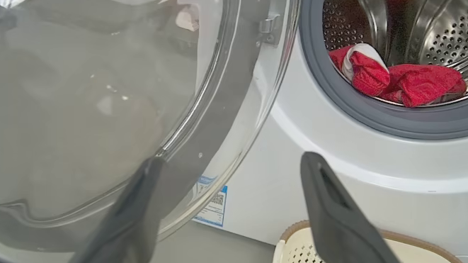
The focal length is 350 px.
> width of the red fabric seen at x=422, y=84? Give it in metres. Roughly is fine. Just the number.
0.06
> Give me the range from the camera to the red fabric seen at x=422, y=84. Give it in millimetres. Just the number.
497
